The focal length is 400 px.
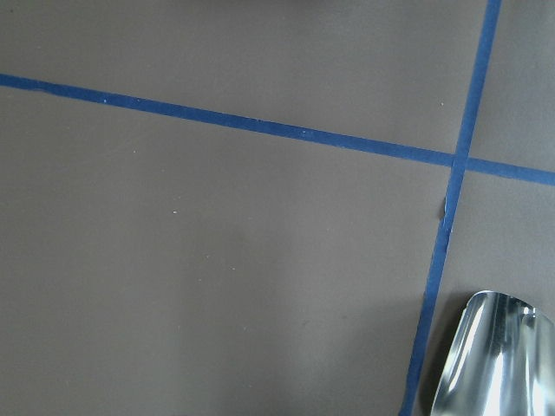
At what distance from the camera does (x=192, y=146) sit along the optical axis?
1.064ft

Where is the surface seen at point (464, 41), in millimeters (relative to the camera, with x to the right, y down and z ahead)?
(142, -127, 306)

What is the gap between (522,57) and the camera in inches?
11.96

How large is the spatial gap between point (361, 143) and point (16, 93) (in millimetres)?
288

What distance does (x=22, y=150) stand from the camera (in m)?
0.34

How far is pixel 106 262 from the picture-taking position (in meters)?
0.33

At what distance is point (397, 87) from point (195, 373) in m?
0.28

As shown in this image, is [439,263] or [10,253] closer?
[439,263]

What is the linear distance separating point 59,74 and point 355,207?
0.27m

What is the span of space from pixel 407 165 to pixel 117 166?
0.23m

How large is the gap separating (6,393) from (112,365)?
0.10 meters

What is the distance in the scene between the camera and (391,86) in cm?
31.1

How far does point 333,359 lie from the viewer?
32.4 cm

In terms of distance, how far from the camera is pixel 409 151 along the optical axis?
1.025 ft

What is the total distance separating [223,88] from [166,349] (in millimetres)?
219

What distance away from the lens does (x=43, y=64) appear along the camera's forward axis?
0.33 meters

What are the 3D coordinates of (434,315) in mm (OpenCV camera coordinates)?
(123, 86, 316)

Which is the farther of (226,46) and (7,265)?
(7,265)

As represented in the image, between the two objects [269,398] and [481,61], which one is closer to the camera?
[481,61]

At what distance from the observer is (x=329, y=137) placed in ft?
1.04

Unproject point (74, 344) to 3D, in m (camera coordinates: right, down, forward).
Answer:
(-0.173, 0.117, 0.339)
